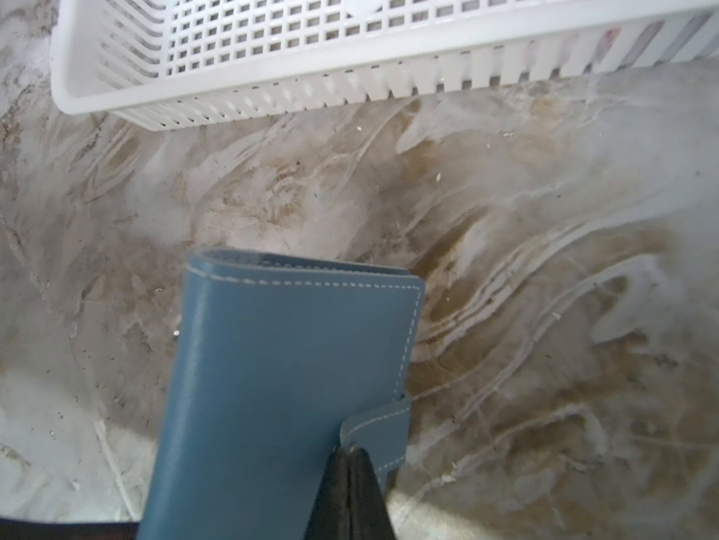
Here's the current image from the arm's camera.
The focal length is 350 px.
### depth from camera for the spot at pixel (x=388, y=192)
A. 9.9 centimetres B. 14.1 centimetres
B

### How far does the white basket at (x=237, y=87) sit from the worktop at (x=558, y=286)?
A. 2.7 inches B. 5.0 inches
B

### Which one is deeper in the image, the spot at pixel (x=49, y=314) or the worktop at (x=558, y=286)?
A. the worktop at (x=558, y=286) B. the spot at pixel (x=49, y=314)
B

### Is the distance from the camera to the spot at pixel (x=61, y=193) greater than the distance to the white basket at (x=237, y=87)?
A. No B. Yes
B

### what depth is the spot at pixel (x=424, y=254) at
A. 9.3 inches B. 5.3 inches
B

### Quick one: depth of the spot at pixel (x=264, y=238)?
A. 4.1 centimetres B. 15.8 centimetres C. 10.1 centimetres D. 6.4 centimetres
B

